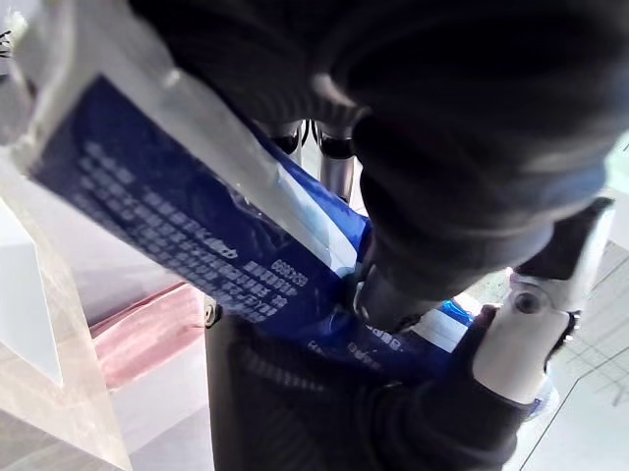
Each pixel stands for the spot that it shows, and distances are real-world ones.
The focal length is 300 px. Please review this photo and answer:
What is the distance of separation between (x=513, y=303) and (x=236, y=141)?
9.8 cm

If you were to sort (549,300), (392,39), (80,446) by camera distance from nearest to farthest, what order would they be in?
1. (392,39)
2. (549,300)
3. (80,446)

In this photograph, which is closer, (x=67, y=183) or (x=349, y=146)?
(x=67, y=183)

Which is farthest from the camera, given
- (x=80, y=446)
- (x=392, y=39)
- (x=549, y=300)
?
(x=80, y=446)

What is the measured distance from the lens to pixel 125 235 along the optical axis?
0.225 ft

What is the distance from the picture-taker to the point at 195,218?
0.068 metres

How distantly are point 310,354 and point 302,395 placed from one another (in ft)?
0.047

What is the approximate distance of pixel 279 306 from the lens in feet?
0.290

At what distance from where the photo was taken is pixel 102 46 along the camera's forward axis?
0.162ft

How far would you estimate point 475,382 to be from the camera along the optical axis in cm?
9.7

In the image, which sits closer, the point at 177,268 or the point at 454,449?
the point at 177,268

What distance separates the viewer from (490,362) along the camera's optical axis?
0.316ft

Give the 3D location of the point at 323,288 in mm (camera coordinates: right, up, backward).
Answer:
(0, -13, -91)

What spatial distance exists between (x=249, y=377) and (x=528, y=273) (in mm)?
100

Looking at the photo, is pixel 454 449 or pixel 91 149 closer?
pixel 91 149

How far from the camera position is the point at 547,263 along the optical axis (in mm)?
92

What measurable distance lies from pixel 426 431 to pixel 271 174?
97 mm

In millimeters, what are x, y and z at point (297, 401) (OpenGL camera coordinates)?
(-9, -54, -103)

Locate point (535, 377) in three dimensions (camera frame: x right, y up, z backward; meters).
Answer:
(0.067, -0.042, -0.094)

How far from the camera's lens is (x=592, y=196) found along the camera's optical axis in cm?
6.3

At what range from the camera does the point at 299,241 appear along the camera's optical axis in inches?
3.17
